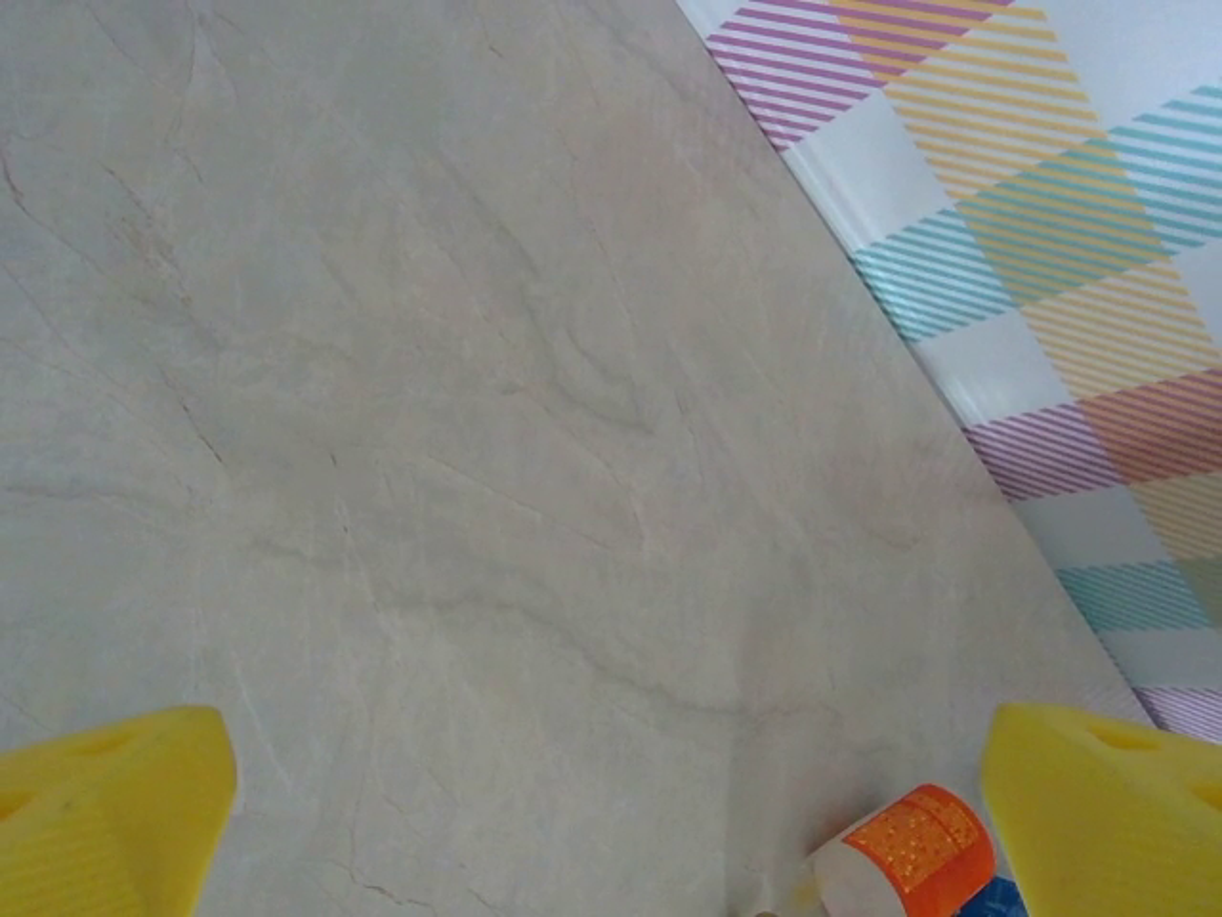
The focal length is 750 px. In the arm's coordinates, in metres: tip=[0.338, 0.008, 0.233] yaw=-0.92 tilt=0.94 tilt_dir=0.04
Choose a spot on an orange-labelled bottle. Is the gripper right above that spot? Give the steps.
Orange-labelled bottle: at (907, 849)
Where the gripper would land: (219, 697)
Gap right in the image ≈ 0.315 m
Gap up in the image ≈ -0.082 m
Image right, in the arm's axes = (cos(yaw), sin(yaw)) = (cos(-0.92), sin(-0.92)) = (0.606, -0.796)
Image up, in the arm's axes = (-sin(yaw), cos(yaw)) = (0.796, 0.606)
Move = gap right · image right + gap up · image up = 0.315 · (0.606, -0.796) + (-0.082) · (0.796, 0.606) = (0.126, -0.300) m
Goal = tip + move = (0.338, 0.008) + (0.126, -0.300) = (0.464, -0.292) m
Distance to move = √(0.126² + (-0.300)²) = 0.325 m
Lined up (within 0.02 m)? 0.325 ≥ 0.02, so no
